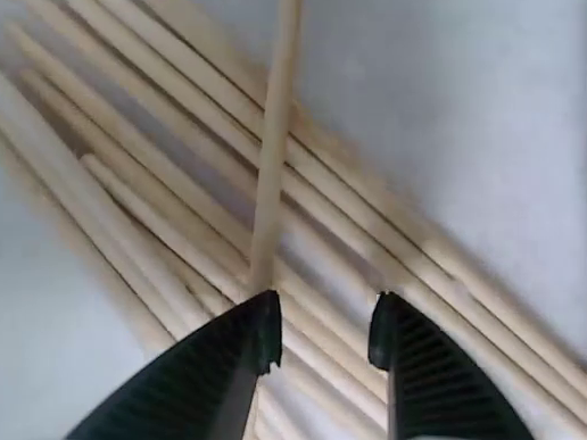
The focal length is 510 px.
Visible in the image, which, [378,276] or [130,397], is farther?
[378,276]

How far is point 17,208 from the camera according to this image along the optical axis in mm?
131

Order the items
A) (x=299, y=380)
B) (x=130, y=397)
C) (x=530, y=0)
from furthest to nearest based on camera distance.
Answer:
(x=299, y=380)
(x=530, y=0)
(x=130, y=397)

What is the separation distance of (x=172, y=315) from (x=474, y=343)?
0.08m

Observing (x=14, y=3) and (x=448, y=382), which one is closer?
(x=448, y=382)

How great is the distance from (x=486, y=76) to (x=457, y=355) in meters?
0.07

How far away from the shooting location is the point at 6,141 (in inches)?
4.95

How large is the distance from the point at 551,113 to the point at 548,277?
0.146 feet

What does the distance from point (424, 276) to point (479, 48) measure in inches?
2.28

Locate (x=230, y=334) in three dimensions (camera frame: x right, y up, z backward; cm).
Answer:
(-1.4, -2.5, -11.0)

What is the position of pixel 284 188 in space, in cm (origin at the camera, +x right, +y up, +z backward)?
(-0.2, 0.8, -12.9)

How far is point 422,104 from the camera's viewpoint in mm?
123

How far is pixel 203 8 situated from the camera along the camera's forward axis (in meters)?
0.12

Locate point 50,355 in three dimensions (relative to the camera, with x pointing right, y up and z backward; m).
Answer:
(-0.068, -0.038, -0.145)

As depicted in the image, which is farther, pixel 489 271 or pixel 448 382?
pixel 489 271

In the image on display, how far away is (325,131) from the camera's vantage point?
0.408 feet

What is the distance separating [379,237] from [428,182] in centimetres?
1.9

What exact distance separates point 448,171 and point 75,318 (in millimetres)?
107

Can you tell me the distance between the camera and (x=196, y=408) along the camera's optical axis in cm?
8.8

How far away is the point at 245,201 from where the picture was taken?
0.427 ft

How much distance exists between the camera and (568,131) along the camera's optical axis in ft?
0.41

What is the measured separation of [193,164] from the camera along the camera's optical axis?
128 mm

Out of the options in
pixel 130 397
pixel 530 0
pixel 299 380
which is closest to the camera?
pixel 130 397
